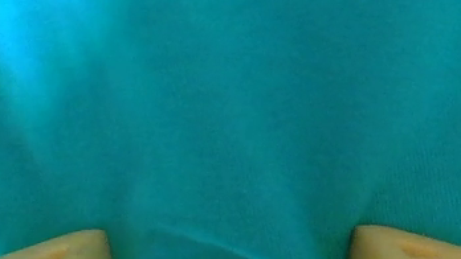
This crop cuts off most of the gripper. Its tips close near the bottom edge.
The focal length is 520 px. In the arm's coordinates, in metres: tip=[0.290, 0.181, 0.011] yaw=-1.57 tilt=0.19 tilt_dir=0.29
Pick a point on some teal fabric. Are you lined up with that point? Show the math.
Teal fabric: pixel (225, 3)
Going straight down, the gripper lands at: (231, 251)
Offset right in the picture ≈ -0.001 m
Offset up in the picture ≈ 0.045 m
Picture right, in the arm's axes = (cos(yaw), sin(yaw)) = (cos(-1.57), sin(-1.57)) = (0.001, -1.000)
Picture up, in the arm's axes = (-sin(yaw), cos(yaw)) = (1.000, 0.001)
Move = offset right * picture right + offset up * picture up = -0.001 * (0.001, -1.000) + 0.045 * (1.000, 0.001) = (0.045, 0.001) m
New position = tip + move = (0.290, 0.181) + (0.045, 0.001) = (0.335, 0.182) m
Distance to move = sqrt(0.045^2 + 0.001^2) = 0.045 m
Lined up (within 0.02 m)? 0.045 >= 0.02, so no
